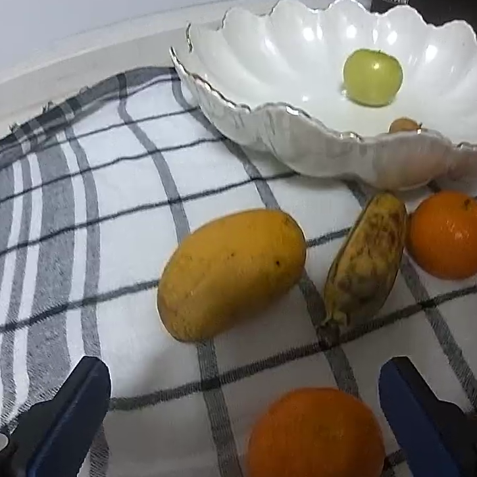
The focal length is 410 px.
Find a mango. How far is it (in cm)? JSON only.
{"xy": [229, 274], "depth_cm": 16.7}
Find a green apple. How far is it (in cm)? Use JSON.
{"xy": [372, 77], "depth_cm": 28.1}
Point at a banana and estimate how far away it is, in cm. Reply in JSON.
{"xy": [364, 264], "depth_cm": 17.2}
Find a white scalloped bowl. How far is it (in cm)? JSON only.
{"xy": [315, 156], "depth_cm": 20.0}
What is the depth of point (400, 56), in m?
0.343
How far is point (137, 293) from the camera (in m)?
0.201
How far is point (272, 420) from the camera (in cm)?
12.3
